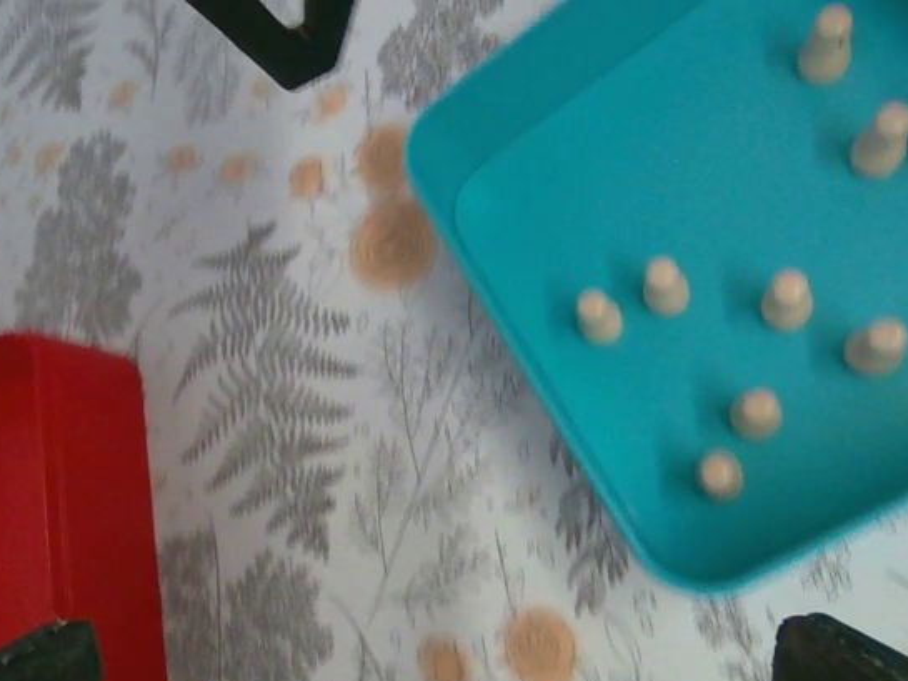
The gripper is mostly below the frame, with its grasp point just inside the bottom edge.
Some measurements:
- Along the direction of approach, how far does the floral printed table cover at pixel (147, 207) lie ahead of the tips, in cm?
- About 30.1 centimeters, forward only.
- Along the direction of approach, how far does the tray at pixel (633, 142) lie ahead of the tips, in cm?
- About 22.1 centimeters, forward only.
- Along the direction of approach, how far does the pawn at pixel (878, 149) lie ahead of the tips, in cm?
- About 17.2 centimeters, forward only.
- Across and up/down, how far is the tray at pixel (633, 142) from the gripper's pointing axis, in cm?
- It's 7.8 centimeters right and 4.4 centimeters up.
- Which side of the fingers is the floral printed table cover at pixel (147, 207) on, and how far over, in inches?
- 5.7 inches left, roughly.
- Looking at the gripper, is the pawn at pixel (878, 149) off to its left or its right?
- Pretty sure it's right.
